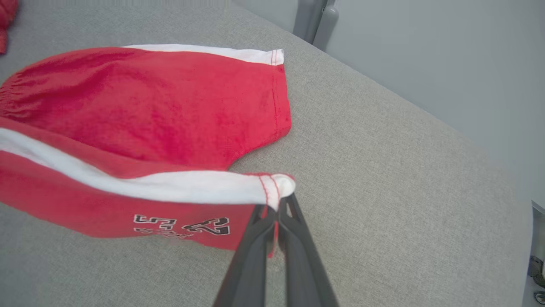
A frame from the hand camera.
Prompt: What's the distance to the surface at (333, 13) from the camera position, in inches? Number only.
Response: 19.9

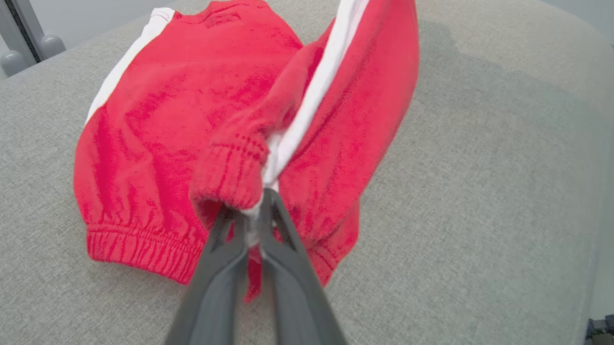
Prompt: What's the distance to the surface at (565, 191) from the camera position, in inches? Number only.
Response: 10.7

